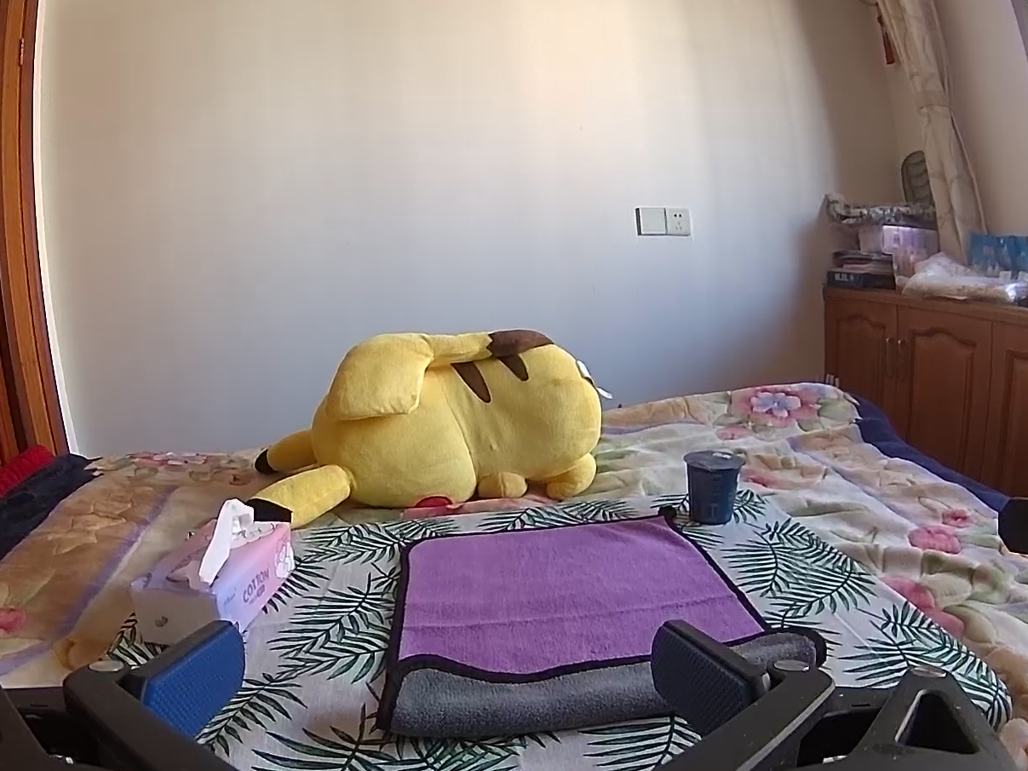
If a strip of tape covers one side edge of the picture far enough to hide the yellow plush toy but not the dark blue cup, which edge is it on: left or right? Left
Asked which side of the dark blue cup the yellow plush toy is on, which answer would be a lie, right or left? Right
